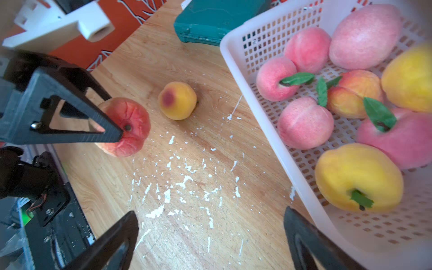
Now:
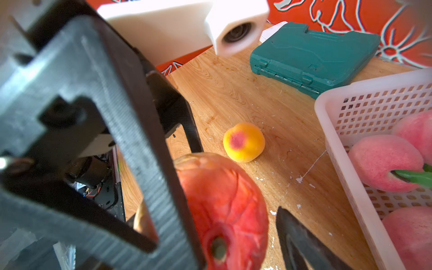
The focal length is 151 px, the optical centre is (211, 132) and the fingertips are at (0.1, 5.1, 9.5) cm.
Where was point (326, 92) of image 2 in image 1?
[226, 35]
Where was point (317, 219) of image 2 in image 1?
[245, 140]
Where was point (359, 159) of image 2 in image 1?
[259, 81]
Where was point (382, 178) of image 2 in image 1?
[275, 90]
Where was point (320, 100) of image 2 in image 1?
[222, 43]
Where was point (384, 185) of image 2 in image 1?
[278, 94]
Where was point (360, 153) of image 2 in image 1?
[259, 76]
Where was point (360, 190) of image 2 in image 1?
[255, 103]
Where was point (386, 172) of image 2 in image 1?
[276, 83]
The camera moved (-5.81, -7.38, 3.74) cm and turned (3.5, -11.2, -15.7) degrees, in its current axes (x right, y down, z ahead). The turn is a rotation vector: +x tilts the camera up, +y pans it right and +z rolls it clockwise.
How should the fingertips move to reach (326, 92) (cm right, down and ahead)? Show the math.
Match in image 1: (226, 35)
Lens distortion: small
Without the rotation = (226, 35) rotated by (-3.5, 11.2, 15.7) degrees = (281, 54)
Parallax in x = 281 − 326 = -45 px
Pixels from centre = 281 − 211 = 70 px
Depth = (focal length × move right − pixels from centre × move ahead) / parallax = (151 × (-5.81) − 70 × 3.74) / (-45) = (-877.31 − 261.8) / (-45) = -1139.11 / (-45) = 25.3 cm
Right of the camera ≈ 19.3 cm
Down from the camera ≈ -6.2 cm
From the fingertips = (right, down, depth) − fingertips = (19.3, -6.2, 25.3) − (0.1, 5.1, 9.5) = (19.2, -11.3, 15.8) cm
If I closed now, would that point be between the fingertips? no
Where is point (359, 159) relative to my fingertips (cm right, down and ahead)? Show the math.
Match in image 1: (259, 81)
Lens distortion: small
Without the rotation = (259, 81) rotated by (-3.5, 11.2, 15.7) degrees = (305, 107)
Parallax in x = 305 − 359 = -54 px
Pixels from centre = 305 − 211 = 94 px
Depth = (focal length × move right − pixels from centre × move ahead) / parallax = (151 × (-5.81) − 94 × 3.74) / (-54) = (-877.31 − 351.56) / (-54) = -1228.87 / (-54) = 22.8 cm
Right of the camera ≈ 22.3 cm
Down from the camera ≈ 3.9 cm
From the fingertips = (right, down, depth) − fingertips = (22.3, 3.9, 22.8) − (0.1, 5.1, 9.5) = (22.2, -1.2, 13.3) cm
If I closed now, would that point be between the fingertips? no
